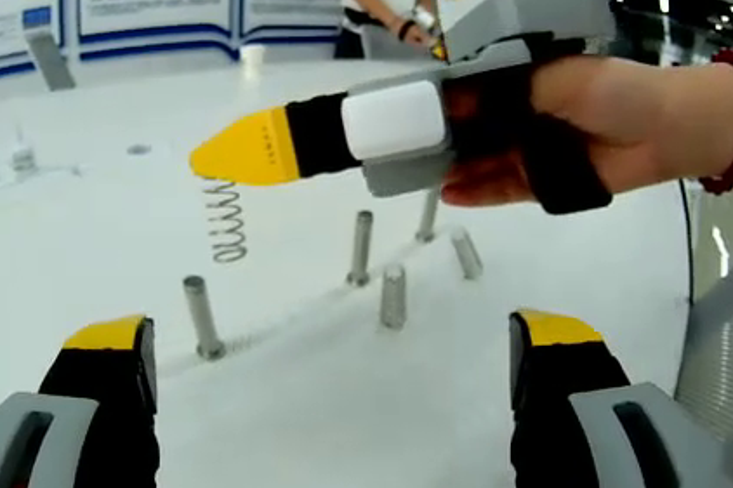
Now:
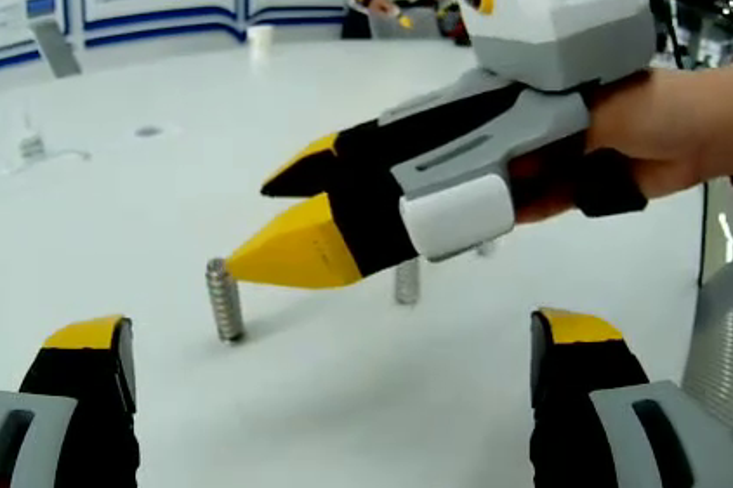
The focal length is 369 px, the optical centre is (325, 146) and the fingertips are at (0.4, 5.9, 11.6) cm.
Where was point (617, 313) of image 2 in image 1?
[603, 325]
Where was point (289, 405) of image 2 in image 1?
[267, 418]
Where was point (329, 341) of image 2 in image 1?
[310, 356]
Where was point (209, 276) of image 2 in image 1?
[187, 292]
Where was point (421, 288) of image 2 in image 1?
[407, 311]
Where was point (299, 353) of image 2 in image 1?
[279, 369]
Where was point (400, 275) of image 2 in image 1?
[386, 299]
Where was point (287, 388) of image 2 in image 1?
[266, 402]
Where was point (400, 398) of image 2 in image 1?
[381, 414]
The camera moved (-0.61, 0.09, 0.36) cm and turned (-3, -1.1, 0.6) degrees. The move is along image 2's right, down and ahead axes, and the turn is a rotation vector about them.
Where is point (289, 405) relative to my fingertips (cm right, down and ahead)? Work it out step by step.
In image 1: (267, 418)
Lens distortion: too large to triangulate
Estimated depth: about 15.1 cm
Right of the camera: about -1.8 cm
Down from the camera: about 13.0 cm
Offset = (right, down, depth) - fingertips = (-1.8, 13.0, 15.1) - (0.4, 5.9, 11.6) = (-2.2, 7.1, 3.5) cm
If I closed now, would that point be between the fingertips? no
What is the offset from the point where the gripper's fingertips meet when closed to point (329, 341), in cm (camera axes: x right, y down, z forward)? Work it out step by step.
In image 1: (310, 356)
Lens distortion: too large to triangulate
Estimated depth: about 19.1 cm
Right of the camera: about 0.2 cm
Down from the camera: about 11.2 cm
Offset = (right, down, depth) - fingertips = (0.2, 11.2, 19.1) - (0.4, 5.9, 11.6) = (-0.2, 5.3, 7.5) cm
If I closed now, would that point be between the fingertips? no
